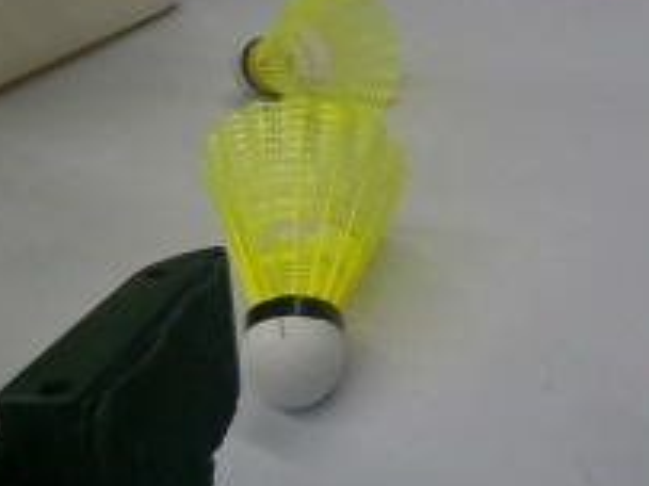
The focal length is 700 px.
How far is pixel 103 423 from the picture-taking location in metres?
0.067

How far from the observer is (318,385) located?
181 mm

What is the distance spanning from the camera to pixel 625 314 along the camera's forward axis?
0.191m

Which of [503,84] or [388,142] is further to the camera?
[503,84]

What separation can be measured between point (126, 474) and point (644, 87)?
0.952ft

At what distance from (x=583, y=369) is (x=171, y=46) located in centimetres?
33.5

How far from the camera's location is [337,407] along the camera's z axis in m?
0.189

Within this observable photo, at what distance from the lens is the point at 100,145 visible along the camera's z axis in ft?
1.124

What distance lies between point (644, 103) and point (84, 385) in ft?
0.907

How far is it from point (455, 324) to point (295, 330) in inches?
2.02

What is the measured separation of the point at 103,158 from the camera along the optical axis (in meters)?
0.332

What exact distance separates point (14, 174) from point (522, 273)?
0.768 ft

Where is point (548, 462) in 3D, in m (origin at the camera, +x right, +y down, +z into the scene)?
(0.054, 0.053, 0.161)

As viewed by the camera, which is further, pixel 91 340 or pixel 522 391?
pixel 522 391

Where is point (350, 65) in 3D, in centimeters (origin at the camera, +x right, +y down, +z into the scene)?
(1.3, -8.1, 32.0)

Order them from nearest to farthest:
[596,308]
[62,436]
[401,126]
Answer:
1. [62,436]
2. [596,308]
3. [401,126]

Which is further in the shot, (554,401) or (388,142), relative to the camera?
(388,142)

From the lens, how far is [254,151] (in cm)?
20.6

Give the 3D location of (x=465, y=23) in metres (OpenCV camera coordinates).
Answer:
(0.080, -0.124, 0.385)

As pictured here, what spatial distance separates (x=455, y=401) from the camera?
18.1cm

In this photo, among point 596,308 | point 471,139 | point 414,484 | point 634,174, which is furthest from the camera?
point 471,139

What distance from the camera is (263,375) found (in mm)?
180

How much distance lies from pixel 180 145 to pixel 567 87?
177 millimetres
